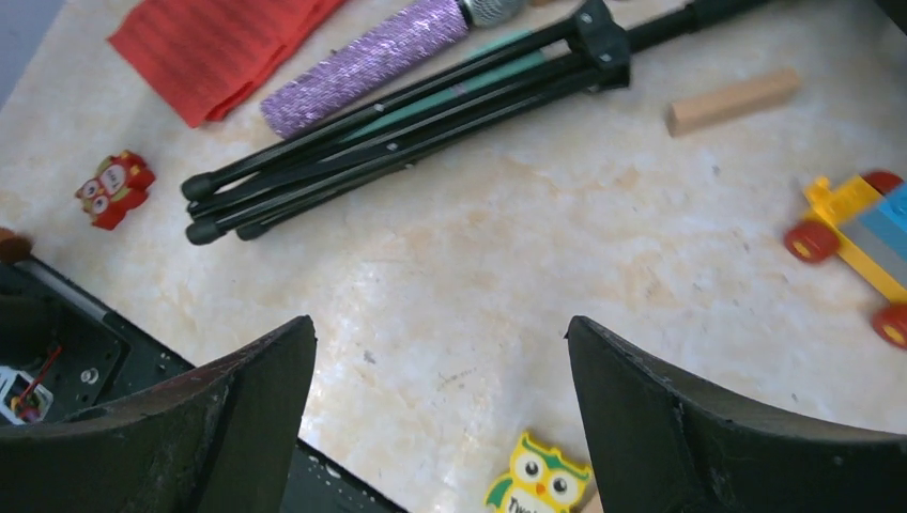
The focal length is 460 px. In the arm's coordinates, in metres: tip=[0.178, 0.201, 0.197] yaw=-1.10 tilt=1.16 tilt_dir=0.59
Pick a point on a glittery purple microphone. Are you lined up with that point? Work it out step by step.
Glittery purple microphone: at (432, 24)
Where the gripper would land, going straight down: (517, 358)
Gap right in the picture ≈ -0.049 m
Gap up in the picture ≈ 0.252 m
Picture right, in the arm's axes = (cos(yaw), sin(yaw)) = (cos(-1.10), sin(-1.10)) = (0.454, -0.891)
Picture up, in the arm's axes = (-sin(yaw), cos(yaw)) = (0.891, 0.454)
Move = gap right × picture right + gap up × picture up = -0.049 × (0.454, -0.891) + 0.252 × (0.891, 0.454) = (0.202, 0.158) m
Target = tip + move = (0.178, 0.201) + (0.202, 0.158) = (0.380, 0.359) m
Length of the move = √(0.202² + 0.158²) = 0.256 m
Lined up (within 0.02 m)? 0.256 ≥ 0.02, so no
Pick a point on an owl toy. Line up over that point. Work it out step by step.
Owl toy: at (111, 192)
Where the gripper would land, going straight down: (517, 358)
Gap right in the picture ≈ -0.373 m
Gap up in the picture ≈ 0.157 m
Picture right, in the arm's axes = (cos(yaw), sin(yaw)) = (cos(-1.10), sin(-1.10)) = (0.454, -0.891)
Picture up, in the arm's axes = (-sin(yaw), cos(yaw)) = (0.891, 0.454)
Move = gap right × picture right + gap up × picture up = -0.373 × (0.454, -0.891) + 0.157 × (0.891, 0.454) = (-0.029, 0.404) m
Target = tip + move = (0.178, 0.201) + (-0.029, 0.404) = (0.149, 0.605) m
Length of the move = √((-0.029)² + 0.404²) = 0.405 m
Already lined up (within 0.02 m)? 0.405 ≥ 0.02, so no
